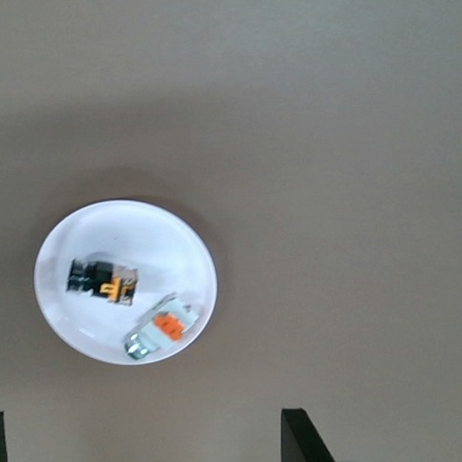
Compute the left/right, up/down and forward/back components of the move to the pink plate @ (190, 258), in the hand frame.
Right 0.032 m, up 0.012 m and forward 0.320 m.
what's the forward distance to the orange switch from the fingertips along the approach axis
Around 0.296 m.
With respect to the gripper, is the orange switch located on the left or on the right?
Left.
